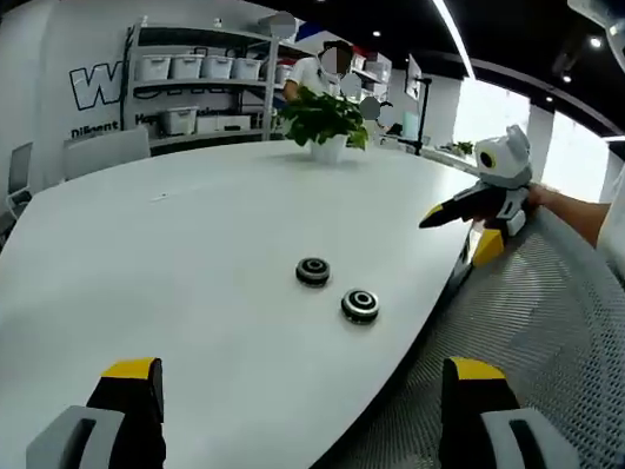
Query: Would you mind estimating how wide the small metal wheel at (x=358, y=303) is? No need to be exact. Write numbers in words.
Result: Forty-two millimetres.
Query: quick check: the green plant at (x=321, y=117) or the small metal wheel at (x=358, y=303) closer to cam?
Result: The small metal wheel.
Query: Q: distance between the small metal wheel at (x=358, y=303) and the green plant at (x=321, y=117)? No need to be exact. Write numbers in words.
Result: Seven hundred ninety-three millimetres.
